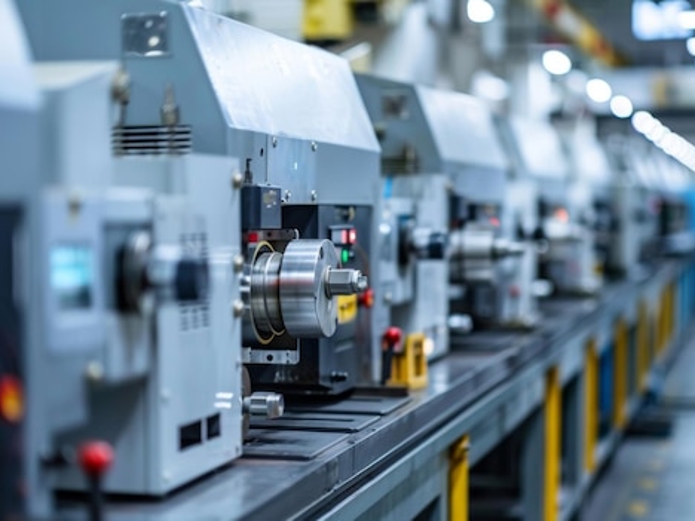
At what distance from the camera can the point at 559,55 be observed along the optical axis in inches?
404

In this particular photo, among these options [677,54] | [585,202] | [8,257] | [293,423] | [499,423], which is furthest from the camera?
[677,54]

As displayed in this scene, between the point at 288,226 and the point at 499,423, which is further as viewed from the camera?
the point at 499,423

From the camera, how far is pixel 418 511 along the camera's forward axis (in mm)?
3114

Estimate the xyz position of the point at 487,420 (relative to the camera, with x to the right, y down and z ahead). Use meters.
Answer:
(0.42, 0.48, 3.91)

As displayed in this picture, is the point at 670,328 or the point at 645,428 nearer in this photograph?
the point at 645,428

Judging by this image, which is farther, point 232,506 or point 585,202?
point 585,202

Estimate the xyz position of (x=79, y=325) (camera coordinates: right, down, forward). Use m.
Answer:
(-0.35, 0.08, 1.71)

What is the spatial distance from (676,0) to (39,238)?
8.51 meters

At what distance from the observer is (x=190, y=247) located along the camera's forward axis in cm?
208

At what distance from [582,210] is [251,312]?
516 cm

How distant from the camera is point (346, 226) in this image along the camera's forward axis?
3.10 metres

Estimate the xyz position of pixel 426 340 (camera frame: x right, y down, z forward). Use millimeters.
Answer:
(237, 239, 3901)

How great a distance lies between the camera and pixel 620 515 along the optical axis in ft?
19.9

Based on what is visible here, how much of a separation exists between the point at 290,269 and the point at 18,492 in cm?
107

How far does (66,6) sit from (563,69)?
8392mm

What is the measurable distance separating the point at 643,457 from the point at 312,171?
4.99 m

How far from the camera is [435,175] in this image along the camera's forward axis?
13.7 ft

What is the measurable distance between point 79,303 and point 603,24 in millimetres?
14329

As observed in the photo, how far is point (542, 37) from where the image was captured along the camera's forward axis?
947 centimetres

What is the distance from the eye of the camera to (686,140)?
83.4 ft

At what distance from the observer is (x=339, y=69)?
3484mm

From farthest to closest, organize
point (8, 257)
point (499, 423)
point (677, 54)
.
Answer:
point (677, 54) → point (499, 423) → point (8, 257)
